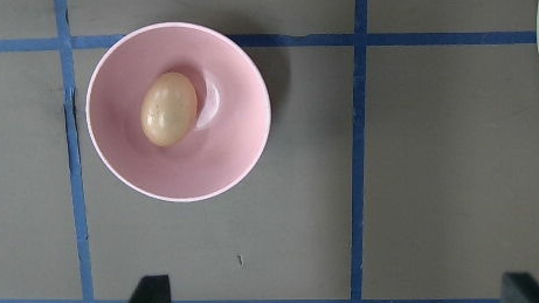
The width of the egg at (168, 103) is 4.3 centimeters.
